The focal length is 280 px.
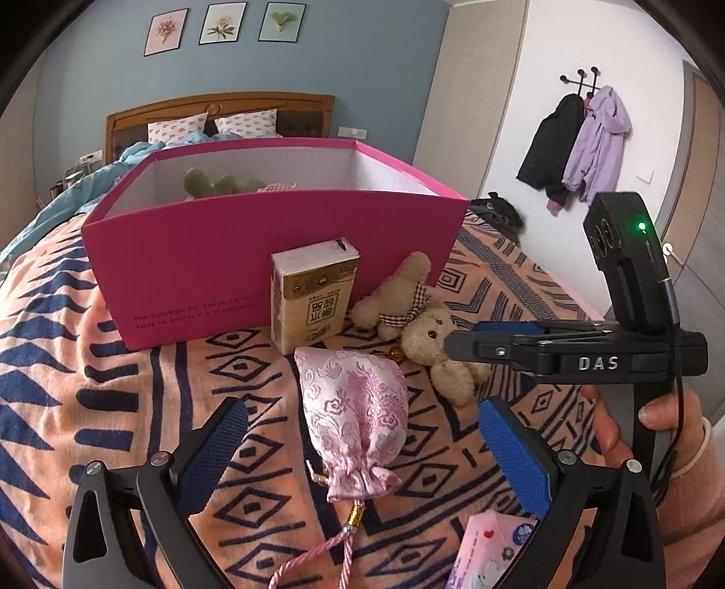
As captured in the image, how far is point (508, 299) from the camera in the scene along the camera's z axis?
1.031 feet

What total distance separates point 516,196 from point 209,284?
1.84 m

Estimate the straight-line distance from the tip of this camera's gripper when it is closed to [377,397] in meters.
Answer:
0.02

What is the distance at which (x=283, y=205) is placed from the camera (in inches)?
5.88

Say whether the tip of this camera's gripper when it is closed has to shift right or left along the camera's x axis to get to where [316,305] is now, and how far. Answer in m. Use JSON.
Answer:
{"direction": "left", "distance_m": 0.030}

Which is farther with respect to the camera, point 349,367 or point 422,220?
point 422,220

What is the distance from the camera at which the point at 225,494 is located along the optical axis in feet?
0.37

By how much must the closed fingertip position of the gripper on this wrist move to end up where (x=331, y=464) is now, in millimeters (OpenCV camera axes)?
(-17, 40, 0)

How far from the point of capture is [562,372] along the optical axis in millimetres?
105

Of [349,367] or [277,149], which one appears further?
[277,149]

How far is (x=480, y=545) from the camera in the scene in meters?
0.10

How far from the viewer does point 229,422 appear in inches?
3.54

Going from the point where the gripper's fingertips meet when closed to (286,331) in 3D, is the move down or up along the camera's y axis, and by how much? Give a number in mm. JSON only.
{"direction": "up", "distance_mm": 27}

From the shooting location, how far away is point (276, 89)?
4.753 feet

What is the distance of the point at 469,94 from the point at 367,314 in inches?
88.66

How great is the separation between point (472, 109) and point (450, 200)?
2.08 meters

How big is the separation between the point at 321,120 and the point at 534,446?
7.390 ft

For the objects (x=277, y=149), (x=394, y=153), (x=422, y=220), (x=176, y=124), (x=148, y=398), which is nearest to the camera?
(x=148, y=398)

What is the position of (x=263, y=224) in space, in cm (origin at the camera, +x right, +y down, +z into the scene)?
(-6.0, -5.7, 15.2)

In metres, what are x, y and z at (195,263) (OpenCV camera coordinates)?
(-0.103, -0.034, 0.146)

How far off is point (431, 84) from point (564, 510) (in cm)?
276.3

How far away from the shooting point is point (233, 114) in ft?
4.60

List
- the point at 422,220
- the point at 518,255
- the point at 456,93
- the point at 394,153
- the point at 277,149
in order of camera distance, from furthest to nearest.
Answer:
the point at 394,153, the point at 456,93, the point at 518,255, the point at 277,149, the point at 422,220

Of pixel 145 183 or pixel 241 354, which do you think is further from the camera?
pixel 145 183

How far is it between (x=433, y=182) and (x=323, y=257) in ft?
0.53

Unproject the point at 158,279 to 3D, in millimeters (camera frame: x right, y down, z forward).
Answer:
(-129, -25, 139)

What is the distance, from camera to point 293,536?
0.11 meters
